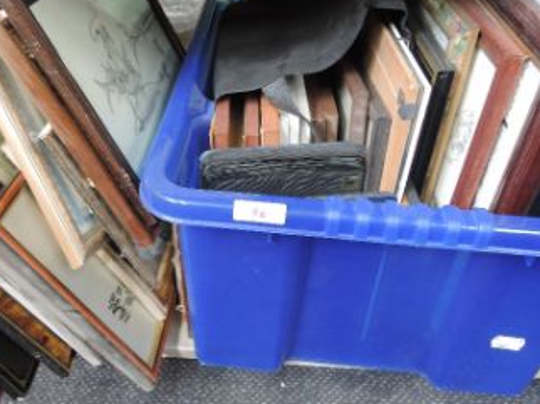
Tell me: the framed print leaning on shelf at pixel (99, 49) or the white sticker label on crate at pixel (259, 212), which is nearer the camera?
white sticker label on crate
how far away is the white sticker label on crate at pixel (259, 212) from the dark wood picture frame at pixel (57, 71)
In inches, please. Leave out the unit.
9.3
How long is the white sticker label on crate at pixel (259, 212) please, in inches? Leave out the unit.
1.8
